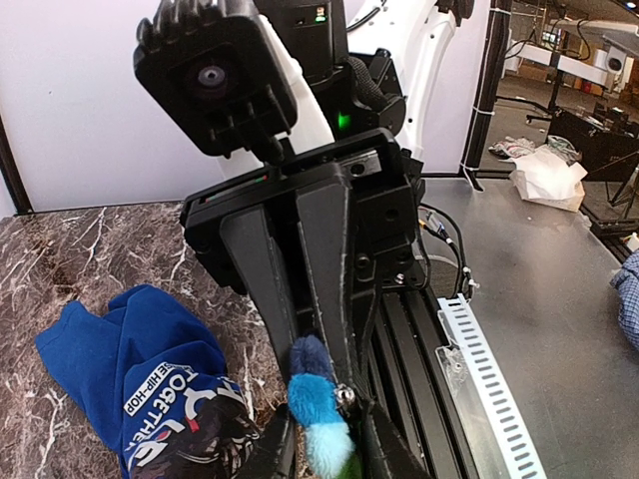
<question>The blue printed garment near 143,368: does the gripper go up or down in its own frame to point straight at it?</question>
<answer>down</answer>
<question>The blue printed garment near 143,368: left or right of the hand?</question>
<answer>left</answer>
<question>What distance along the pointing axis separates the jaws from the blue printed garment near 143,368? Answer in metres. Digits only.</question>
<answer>0.124</answer>
